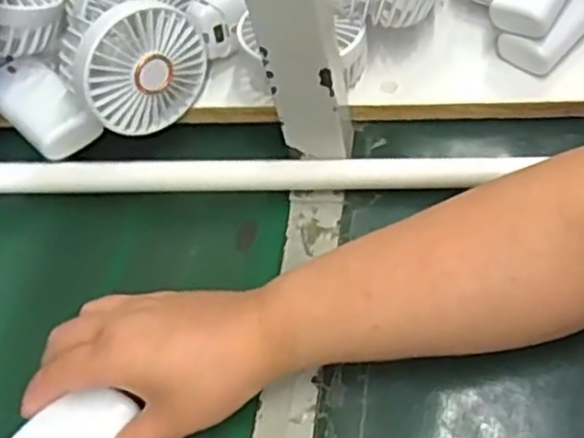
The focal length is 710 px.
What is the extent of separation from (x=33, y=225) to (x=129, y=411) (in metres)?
0.173

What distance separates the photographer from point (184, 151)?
1.653ft

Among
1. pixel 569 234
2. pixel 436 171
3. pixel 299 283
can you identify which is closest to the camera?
pixel 569 234

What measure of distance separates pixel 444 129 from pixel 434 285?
174 millimetres

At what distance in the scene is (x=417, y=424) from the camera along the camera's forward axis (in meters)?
0.381

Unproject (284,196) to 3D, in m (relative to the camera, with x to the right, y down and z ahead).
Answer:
(-0.002, -0.016, 0.490)

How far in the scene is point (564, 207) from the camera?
1.140 ft

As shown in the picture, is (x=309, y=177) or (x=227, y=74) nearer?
(x=309, y=177)

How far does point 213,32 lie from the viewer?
1.666ft

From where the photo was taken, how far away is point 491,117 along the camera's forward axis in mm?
488

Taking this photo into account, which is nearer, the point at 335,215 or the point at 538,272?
the point at 538,272

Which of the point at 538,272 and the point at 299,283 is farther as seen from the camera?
the point at 299,283

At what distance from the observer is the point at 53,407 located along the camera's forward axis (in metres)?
0.407

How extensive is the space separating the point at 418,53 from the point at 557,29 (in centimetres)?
10.5

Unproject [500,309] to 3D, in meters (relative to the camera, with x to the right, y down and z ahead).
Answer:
(0.110, 0.048, 0.360)

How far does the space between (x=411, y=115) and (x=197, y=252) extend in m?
0.174

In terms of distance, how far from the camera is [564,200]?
34.9cm

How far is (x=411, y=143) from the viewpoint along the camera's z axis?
19.65 inches

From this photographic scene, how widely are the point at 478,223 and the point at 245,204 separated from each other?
0.187 metres

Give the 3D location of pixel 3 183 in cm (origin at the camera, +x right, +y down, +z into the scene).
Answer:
(-18.5, -2.6, 51.9)

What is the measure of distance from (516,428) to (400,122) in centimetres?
23.1

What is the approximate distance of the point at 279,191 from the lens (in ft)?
1.607

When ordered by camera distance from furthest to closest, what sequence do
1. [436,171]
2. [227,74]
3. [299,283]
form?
[227,74]
[436,171]
[299,283]
